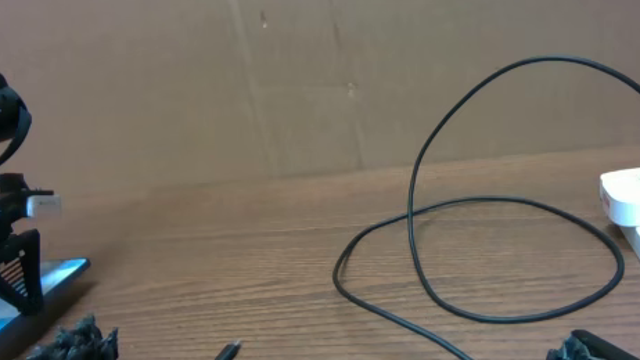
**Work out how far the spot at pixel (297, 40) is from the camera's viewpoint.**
60.9 cm

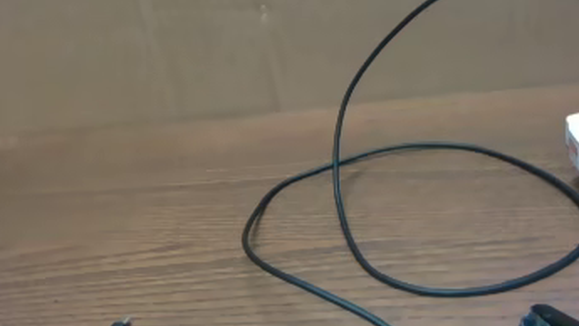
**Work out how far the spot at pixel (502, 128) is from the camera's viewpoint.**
52.1 cm

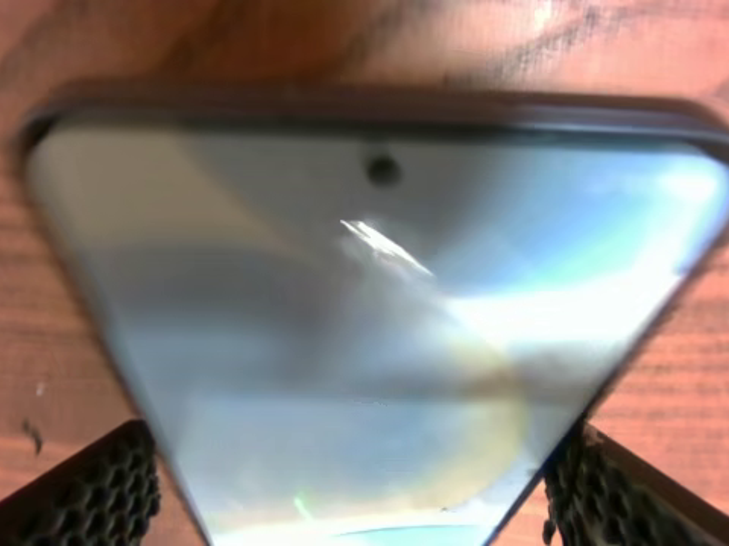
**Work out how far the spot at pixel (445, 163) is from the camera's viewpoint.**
9.9 cm

